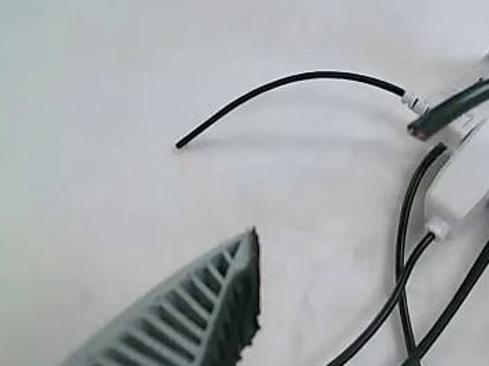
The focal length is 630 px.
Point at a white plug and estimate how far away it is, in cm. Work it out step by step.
Position in the image: (470, 171)
Opposite edges: (446, 162), (488, 194)
Apparent size = sqrt((488 - 446)**2 + (194 - 162)**2) = 53 px
Actual size ~ 1.9 cm
Depth = focal length * actual size / apparent size = 630 * 1.9 / 53 = 22.6 cm
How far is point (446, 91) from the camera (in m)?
0.285
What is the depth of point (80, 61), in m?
0.334
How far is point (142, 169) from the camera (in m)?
0.289
